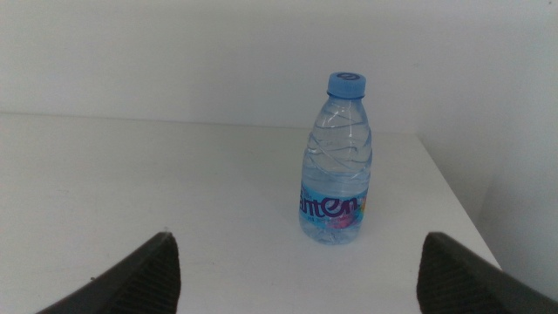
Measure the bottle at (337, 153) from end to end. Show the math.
True span ~ 16.7 cm
Edges: (328, 244), (345, 73)
Span in pixels = sqrt((345 - 328)**2 + (244 - 73)**2) = 172 px
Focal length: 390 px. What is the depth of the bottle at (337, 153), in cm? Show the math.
Distance = focal length * true span / span in pixels = 390 * 16.7 / 172 = 37.9 cm
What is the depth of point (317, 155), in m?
0.360
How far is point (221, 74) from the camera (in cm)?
61.2
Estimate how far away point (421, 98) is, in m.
0.621
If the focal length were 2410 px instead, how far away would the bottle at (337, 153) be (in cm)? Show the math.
Distance = focal length * true span / span in pixels = 2410 * 16.7 / 172 = 234.0 cm
